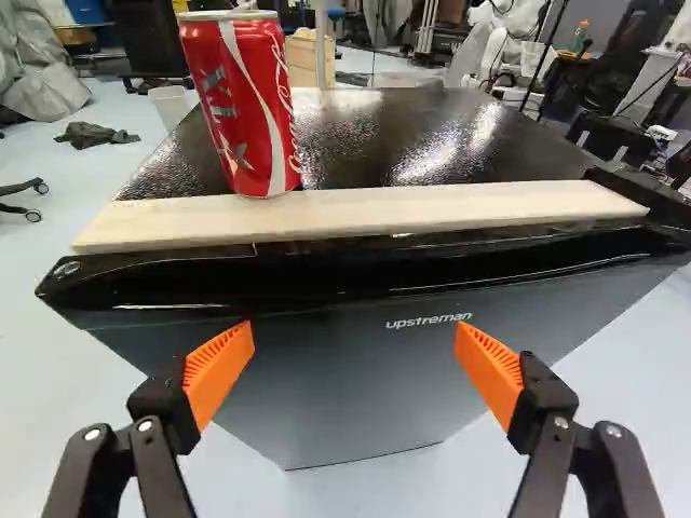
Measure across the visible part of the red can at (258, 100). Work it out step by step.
True size ~ 5.4 cm
Edges: (203, 108), (289, 96)
Size in the image = sqrt((289 - 203)**2 + (108 - 96)**2) = 87 px
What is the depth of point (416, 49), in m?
4.640
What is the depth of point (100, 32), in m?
3.840
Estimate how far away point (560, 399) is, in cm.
11.1
